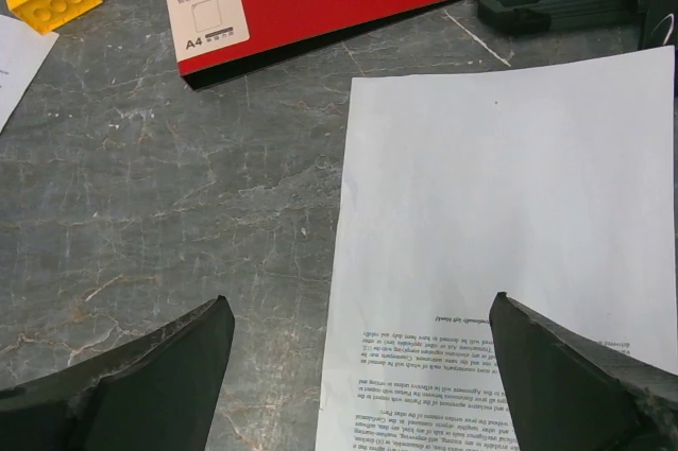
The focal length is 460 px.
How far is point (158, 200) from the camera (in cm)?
34.4
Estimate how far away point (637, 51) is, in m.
0.31
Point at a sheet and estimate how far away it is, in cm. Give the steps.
Location: (509, 174)
Opposite edges: (333, 278), (674, 278)
Size in the image = 674 - 333 = 341 px
Physical size ≈ 20.9 cm
Distance from the camera = focal length · physical size / size in the image = 460 · 20.9 / 341 = 28.2 cm
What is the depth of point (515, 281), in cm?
28.8
